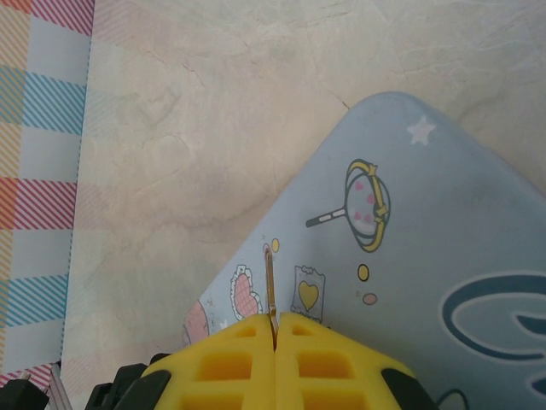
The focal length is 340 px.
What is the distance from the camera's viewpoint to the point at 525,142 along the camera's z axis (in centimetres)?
11.9

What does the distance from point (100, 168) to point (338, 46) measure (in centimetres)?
40.0

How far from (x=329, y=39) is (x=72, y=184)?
1.907ft

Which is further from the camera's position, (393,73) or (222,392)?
(393,73)

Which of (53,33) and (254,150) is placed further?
(53,33)

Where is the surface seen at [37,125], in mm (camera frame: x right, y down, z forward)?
(-390, -135, 561)

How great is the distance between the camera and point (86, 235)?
0.504m

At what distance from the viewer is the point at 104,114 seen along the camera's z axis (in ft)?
1.533

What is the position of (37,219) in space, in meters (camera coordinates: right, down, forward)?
(-0.406, 0.023, 0.581)

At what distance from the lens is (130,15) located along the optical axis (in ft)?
1.350

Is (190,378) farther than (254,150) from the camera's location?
No

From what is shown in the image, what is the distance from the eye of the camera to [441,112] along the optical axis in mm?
138

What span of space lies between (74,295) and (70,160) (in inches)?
9.44

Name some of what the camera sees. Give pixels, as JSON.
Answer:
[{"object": "dark-blue curved stroke", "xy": [448, 312]}]

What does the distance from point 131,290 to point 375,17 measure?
0.346 meters

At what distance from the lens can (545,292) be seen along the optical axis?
3.86 inches

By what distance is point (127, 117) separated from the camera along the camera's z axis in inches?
15.80

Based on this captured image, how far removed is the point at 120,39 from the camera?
17.08 inches
